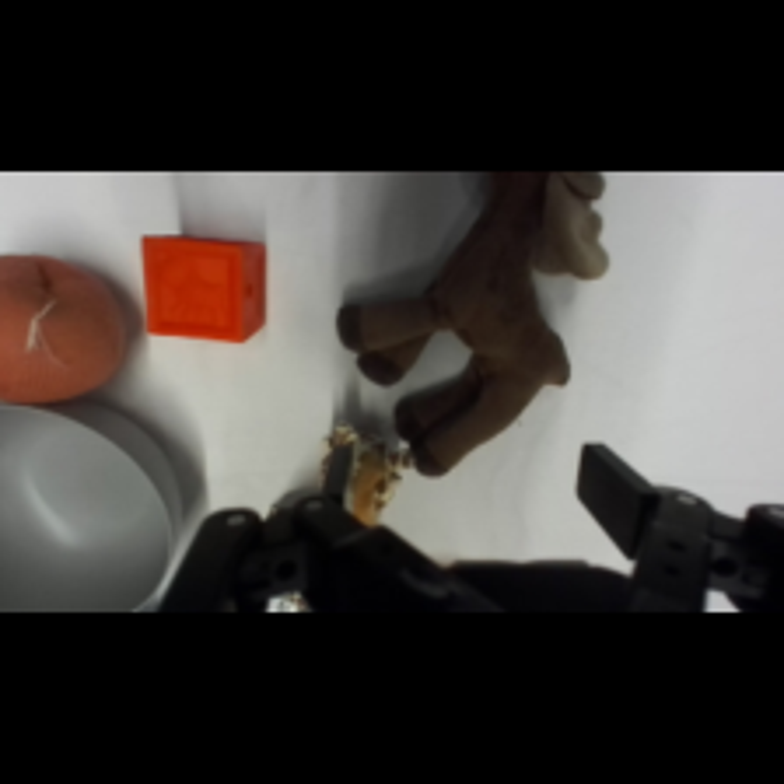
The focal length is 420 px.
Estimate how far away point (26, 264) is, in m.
0.24
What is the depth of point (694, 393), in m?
0.32
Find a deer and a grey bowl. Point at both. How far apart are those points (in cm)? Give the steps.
Deer: pixel (481, 323), depth ~ 24.6 cm
Grey bowl: pixel (78, 498), depth ~ 32.9 cm
Difference across the image ~ 32.0 cm
Depth difference = 32.9 - 24.6 = 8.3 cm
Straight-line distance = sqrt(difference across the image**2 + depth difference**2) = sqrt(32.0**2 + 8.3**2) = 33.1 cm
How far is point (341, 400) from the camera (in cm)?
31.4
